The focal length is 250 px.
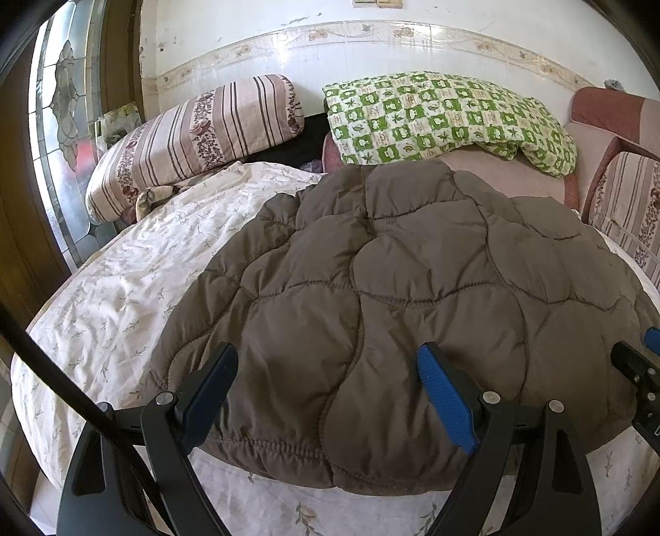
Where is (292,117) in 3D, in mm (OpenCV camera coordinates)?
(-96, -425, 583)

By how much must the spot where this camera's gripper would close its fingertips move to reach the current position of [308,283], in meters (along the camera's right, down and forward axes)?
(-0.012, -0.030, 0.032)

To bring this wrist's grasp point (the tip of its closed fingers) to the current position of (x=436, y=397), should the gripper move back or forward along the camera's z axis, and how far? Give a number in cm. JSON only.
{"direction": "back", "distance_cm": 4.3}

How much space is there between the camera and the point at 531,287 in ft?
0.403

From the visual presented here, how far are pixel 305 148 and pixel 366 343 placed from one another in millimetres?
688

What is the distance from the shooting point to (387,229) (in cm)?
19.7

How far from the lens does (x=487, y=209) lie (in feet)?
0.605

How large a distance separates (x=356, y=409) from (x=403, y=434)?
0.083ft

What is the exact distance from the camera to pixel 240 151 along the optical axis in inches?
24.42

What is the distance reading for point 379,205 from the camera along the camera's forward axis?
0.220 m

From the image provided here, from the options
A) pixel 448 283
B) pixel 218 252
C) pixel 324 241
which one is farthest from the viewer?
pixel 218 252

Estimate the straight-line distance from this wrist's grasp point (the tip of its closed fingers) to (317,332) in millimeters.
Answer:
8

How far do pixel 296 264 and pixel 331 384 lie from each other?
9.1 cm

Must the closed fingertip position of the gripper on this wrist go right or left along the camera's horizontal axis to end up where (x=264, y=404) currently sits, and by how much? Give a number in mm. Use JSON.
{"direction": "left", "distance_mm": 31}

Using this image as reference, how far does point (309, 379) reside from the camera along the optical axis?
117 millimetres

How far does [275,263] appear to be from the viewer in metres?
0.198

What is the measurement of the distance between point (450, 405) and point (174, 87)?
1.360 meters

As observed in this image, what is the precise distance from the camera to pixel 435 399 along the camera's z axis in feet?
0.288

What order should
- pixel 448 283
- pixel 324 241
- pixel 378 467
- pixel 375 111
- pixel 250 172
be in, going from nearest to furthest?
pixel 378 467, pixel 448 283, pixel 324 241, pixel 375 111, pixel 250 172

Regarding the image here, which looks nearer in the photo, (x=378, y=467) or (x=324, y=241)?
(x=378, y=467)

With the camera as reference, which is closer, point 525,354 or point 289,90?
point 525,354

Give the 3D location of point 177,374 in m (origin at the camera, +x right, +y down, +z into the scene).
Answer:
(-0.088, 0.057, 0.121)

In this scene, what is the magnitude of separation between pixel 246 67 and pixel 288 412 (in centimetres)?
109.6

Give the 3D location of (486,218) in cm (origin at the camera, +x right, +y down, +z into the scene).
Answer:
(12.6, -4.6, 17.0)

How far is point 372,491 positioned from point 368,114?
2.161 ft

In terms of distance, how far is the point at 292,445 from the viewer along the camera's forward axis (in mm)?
101

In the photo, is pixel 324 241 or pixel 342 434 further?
pixel 324 241
